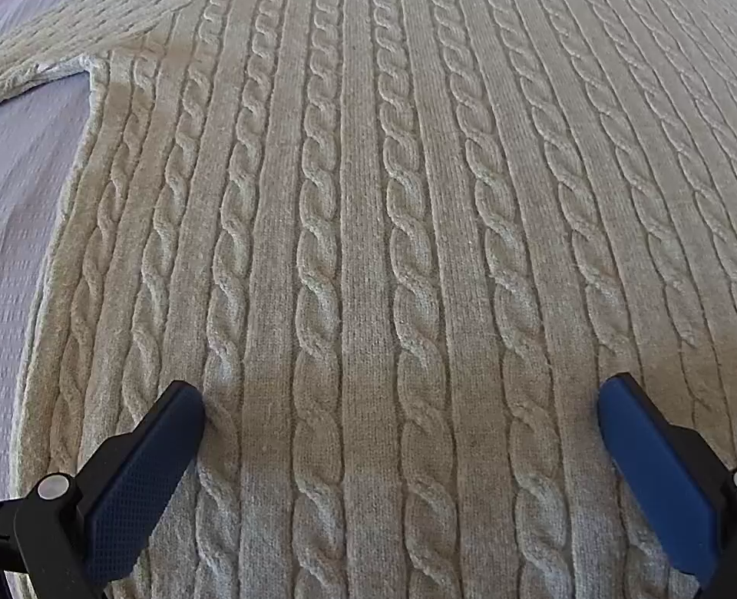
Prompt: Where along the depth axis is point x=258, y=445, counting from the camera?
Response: Estimated at 110mm.

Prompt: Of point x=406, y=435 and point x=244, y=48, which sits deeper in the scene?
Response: Point x=244, y=48 is further.

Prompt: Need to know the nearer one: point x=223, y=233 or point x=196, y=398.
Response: Pretty sure it's point x=196, y=398.

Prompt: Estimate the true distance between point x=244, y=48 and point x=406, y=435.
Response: Around 171mm, point to point.

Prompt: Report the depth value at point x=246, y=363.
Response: It's roughly 120mm from the lens.

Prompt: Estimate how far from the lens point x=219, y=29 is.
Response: It's roughly 191mm from the lens.

